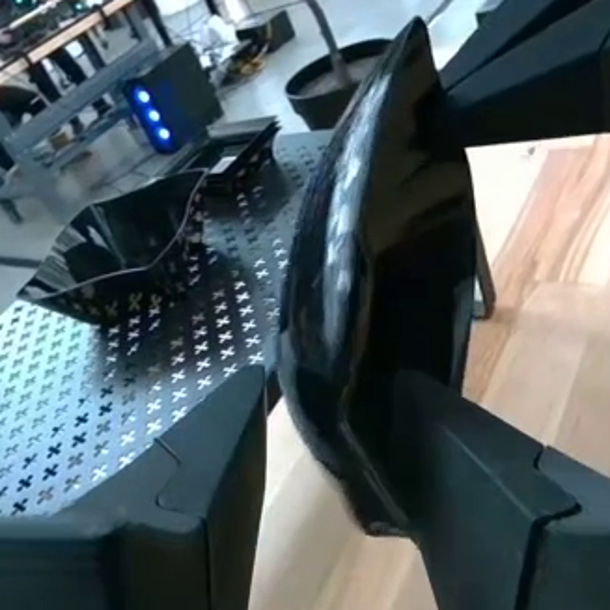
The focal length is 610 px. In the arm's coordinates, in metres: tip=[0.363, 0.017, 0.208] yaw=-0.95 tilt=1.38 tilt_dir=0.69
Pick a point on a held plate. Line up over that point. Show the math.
Held plate: at (364, 198)
Where the gripper would land: (339, 400)
Error right in the picture ≈ 0.014 m
Error up in the picture ≈ 0.013 m
Picture right, in the arm's axes = (cos(yaw), sin(yaw)) = (cos(-0.95), sin(-0.95)) = (0.582, -0.813)
Picture up, in the arm's axes = (-sin(yaw), cos(yaw)) = (0.813, 0.582)
Move = error right × picture right + error up × picture up = 0.014 × (0.582, -0.813) + 0.013 × (0.813, 0.582) = (0.019, -0.004) m
Target = tip + move = (0.363, 0.017) + (0.019, -0.004) = (0.382, 0.013) m
Distance to move = √(0.019² + (-0.004)²) = 0.019 m
Already lined up (within 0.02 m)? 0.019 < 0.02, so yes
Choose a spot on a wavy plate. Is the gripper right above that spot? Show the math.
Wavy plate: at (122, 254)
Where the gripper would land: (339, 400)
Error right in the picture ≈ -0.124 m
Error up in the picture ≈ 0.217 m
Picture right, in the arm's axes = (cos(yaw), sin(yaw)) = (cos(-0.95), sin(-0.95)) = (0.582, -0.813)
Picture up, in the arm's axes = (-sin(yaw), cos(yaw)) = (0.813, 0.582)
Move = error right × picture right + error up × picture up = -0.124 × (0.582, -0.813) + 0.217 × (0.813, 0.582) = (0.104, 0.227) m
Target = tip + move = (0.363, 0.017) + (0.104, 0.227) = (0.467, 0.244) m
Distance to move = √(0.104² + 0.227²) = 0.250 m
Lined up (within 0.02 m)? 0.250 ≥ 0.02, so no
